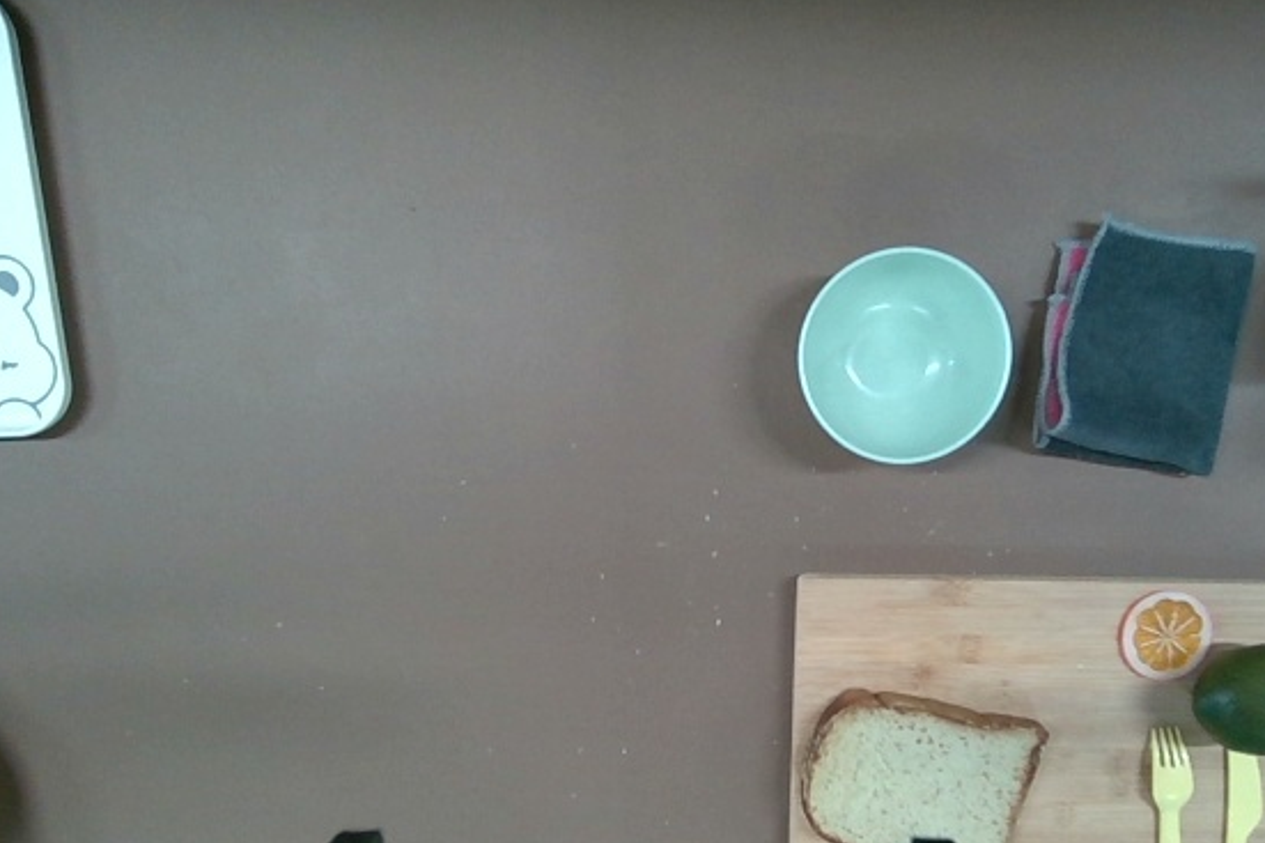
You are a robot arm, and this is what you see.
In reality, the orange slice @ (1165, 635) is 2.2 inches wide.
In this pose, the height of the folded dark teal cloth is 1.6 inches.
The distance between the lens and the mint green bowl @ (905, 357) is 21.1 inches.
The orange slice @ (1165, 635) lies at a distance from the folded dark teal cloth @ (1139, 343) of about 7.1 inches.
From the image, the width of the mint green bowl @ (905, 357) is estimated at 4.7 inches.
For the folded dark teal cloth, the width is 4.5 inches.
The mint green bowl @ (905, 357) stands 1.9 inches high.
